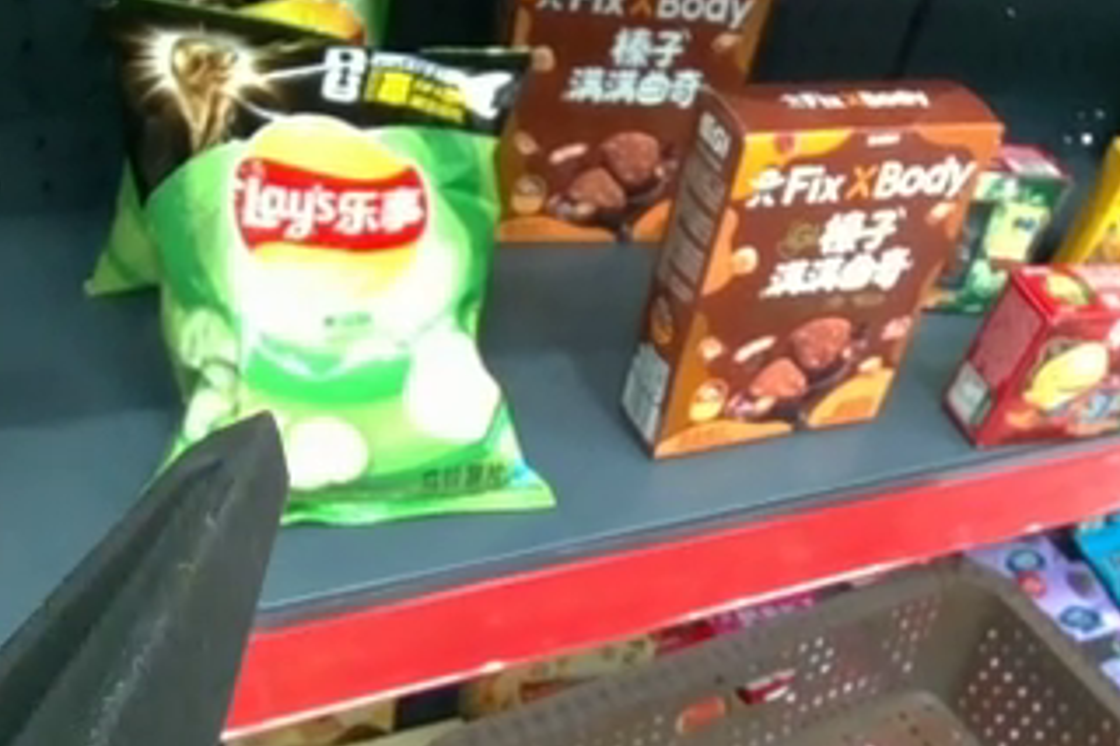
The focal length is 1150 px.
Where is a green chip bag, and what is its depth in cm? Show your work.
Pixel: (316, 145)
Opposite edges: (313, 42), (340, 524)
Size in pixels = √((340 − 313)² + (524 − 42)²) = 483 px
Real size ≈ 19.4 cm
Distance from the camera = focal length × real size / size in pixels = 1150 × 19.4 / 483 = 46.2 cm
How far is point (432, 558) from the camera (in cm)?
48.0
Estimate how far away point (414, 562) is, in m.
0.476
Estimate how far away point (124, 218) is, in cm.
53.9
